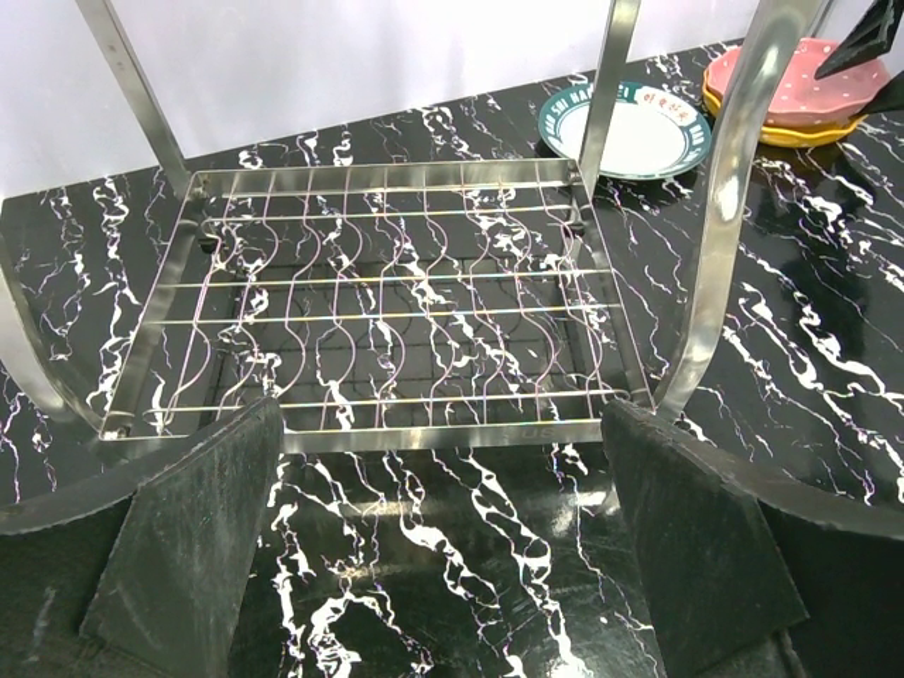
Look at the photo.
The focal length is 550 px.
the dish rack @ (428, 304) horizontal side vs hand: left
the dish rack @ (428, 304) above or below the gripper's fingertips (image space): above
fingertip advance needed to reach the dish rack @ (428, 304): 0.28m
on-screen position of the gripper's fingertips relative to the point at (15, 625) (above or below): above
